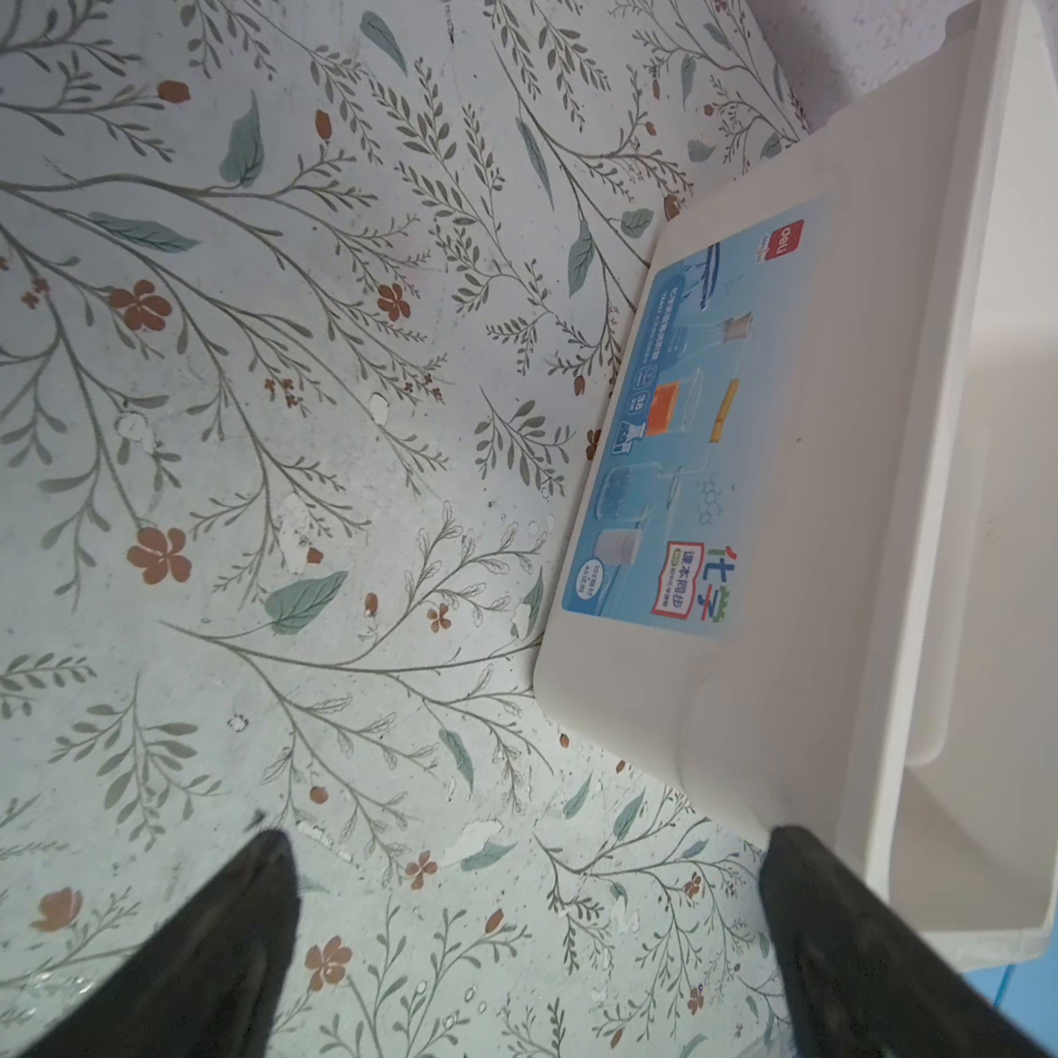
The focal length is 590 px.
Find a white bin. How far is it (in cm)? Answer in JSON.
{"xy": [815, 622], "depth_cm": 18.3}
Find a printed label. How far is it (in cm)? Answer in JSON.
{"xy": [704, 391], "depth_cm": 26.1}
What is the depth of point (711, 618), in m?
0.216
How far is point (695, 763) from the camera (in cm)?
20.3
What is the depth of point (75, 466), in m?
0.183
